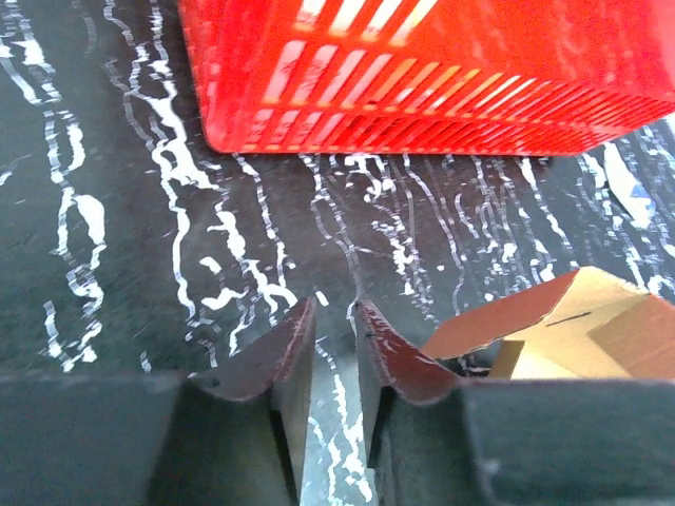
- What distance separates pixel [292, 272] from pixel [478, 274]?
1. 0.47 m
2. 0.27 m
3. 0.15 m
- 3
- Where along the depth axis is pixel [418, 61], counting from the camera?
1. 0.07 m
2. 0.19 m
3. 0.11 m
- 2
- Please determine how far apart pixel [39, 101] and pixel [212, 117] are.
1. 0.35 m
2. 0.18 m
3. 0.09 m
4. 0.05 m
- 3
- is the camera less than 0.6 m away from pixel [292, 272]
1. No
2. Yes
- 2
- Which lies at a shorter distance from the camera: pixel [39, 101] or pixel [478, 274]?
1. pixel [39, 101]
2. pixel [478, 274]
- 1
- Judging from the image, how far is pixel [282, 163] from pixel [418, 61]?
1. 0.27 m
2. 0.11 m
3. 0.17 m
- 2
